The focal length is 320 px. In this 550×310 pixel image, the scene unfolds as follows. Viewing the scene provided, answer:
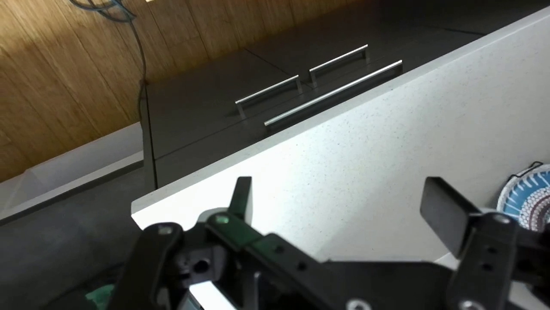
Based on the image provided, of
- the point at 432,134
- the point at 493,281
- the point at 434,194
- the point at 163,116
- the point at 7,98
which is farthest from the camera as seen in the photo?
the point at 7,98

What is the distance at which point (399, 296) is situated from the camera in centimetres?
8.3

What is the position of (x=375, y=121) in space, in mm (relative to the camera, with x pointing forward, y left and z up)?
(622, -193, 69)

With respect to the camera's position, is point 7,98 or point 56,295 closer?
point 56,295

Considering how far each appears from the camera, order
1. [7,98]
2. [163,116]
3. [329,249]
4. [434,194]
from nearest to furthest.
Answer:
1. [434,194]
2. [329,249]
3. [163,116]
4. [7,98]

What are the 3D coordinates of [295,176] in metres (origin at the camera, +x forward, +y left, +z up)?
(0.610, -0.034, -0.039)

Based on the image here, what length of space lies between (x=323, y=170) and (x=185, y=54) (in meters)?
0.894

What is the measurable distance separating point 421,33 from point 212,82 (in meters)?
0.632

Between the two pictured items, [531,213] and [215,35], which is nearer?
[531,213]

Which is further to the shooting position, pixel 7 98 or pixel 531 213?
pixel 7 98

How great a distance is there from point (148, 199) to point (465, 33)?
785mm

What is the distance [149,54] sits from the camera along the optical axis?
3.981 ft

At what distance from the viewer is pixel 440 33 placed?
0.787m

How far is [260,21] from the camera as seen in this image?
131.4 cm

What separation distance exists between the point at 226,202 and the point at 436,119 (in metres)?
0.482

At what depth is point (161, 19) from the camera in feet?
3.862

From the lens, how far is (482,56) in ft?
2.146

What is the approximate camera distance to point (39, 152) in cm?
121.4

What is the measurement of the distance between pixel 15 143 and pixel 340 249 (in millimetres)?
1224

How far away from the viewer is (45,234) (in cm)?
86.0

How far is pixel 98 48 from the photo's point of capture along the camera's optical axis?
1.138m

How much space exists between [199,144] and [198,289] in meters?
0.299

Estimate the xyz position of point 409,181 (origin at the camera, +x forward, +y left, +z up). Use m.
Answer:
(0.754, -0.316, -0.062)
